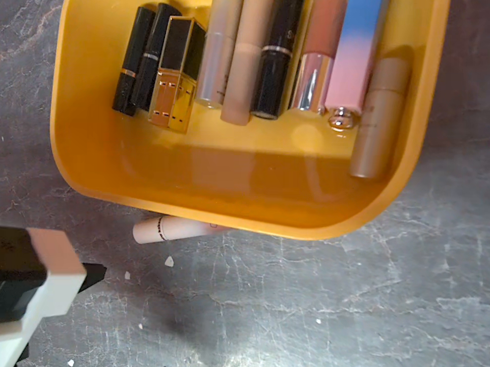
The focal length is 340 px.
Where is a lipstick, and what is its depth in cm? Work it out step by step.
Location: (365, 17)
Opposite edges: (338, 47), (374, 55)
Apparent size = sqrt((374 - 338)^2 + (55 - 47)^2) = 37 px
Physical size: about 2.1 cm
Depth = focal length * physical size / apparent size = 340 * 2.1 / 37 = 19.3 cm
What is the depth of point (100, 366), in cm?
33.1
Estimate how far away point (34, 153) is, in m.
0.376
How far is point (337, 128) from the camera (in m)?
0.217
